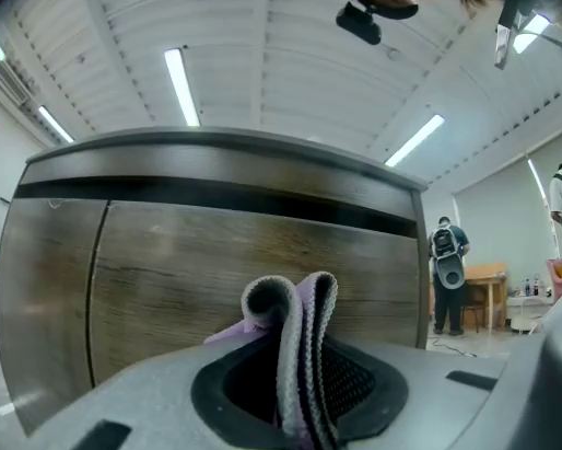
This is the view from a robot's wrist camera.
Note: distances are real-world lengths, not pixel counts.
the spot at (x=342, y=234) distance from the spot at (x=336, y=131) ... 286 cm.
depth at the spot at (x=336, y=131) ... 245 cm.
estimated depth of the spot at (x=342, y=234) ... 16 cm.
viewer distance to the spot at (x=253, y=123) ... 235 cm.
